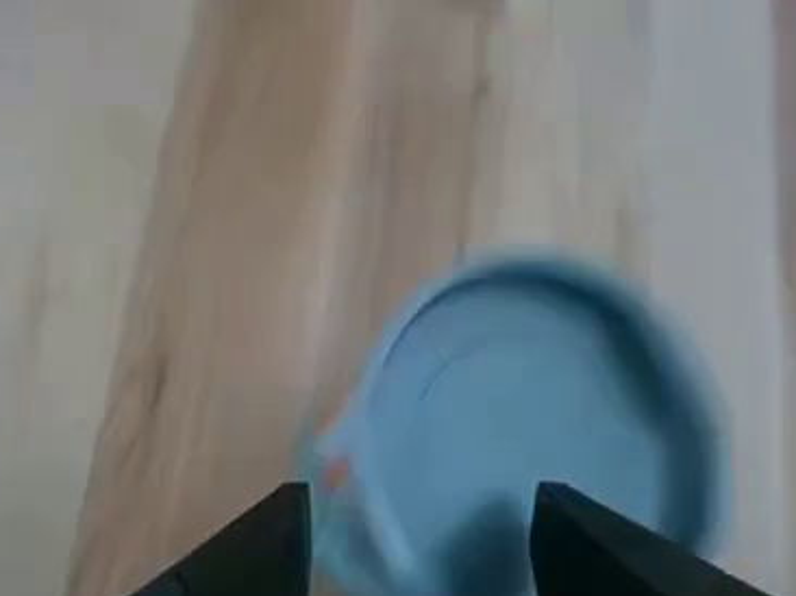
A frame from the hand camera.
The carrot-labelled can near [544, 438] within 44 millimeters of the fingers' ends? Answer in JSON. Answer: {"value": true}
